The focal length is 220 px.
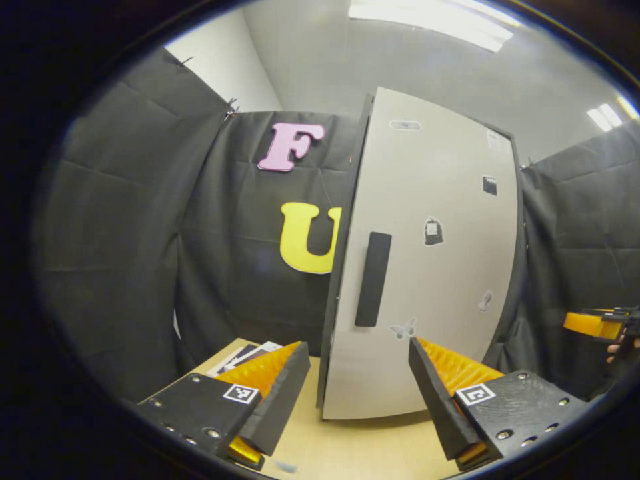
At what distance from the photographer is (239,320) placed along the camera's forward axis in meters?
0.743

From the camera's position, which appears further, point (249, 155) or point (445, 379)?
point (249, 155)

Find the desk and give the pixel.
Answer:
(361, 453)

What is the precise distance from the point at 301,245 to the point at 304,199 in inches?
7.72

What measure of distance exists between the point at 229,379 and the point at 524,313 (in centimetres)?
102.5

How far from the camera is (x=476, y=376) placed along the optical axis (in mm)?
57

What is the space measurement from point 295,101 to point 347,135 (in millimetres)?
2128

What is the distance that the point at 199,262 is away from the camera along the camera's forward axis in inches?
30.34

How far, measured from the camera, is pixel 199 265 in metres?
0.770

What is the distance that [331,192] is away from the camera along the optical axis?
2.585ft

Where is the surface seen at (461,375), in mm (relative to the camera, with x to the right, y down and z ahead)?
(60, 72, 62)

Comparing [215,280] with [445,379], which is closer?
[445,379]

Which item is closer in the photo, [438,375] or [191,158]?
[438,375]

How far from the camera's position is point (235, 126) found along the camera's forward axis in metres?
0.863

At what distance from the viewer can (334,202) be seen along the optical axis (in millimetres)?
783

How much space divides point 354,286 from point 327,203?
538mm

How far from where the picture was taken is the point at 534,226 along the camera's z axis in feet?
1.826

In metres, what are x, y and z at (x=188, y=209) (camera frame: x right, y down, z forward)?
(-0.587, -0.149, 0.802)
